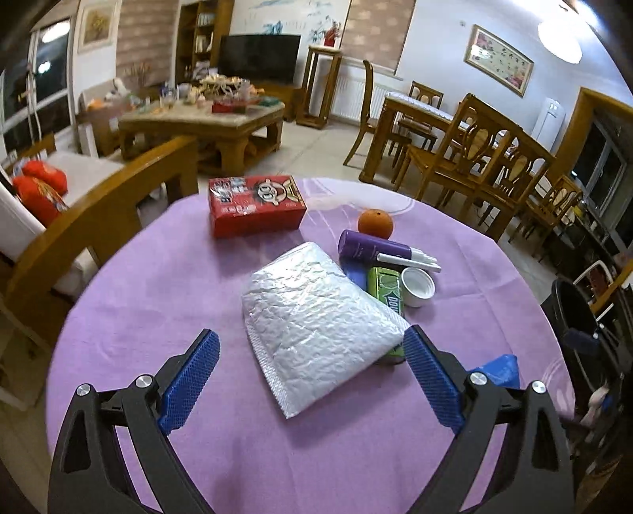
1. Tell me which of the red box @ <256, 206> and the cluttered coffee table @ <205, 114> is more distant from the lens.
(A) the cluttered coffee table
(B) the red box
(A)
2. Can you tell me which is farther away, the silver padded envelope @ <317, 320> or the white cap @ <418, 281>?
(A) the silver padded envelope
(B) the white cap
(B)
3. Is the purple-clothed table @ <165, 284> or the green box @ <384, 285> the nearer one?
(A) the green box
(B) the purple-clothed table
(B)
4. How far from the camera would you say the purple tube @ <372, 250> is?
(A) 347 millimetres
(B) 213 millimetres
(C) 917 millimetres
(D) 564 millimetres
(B)
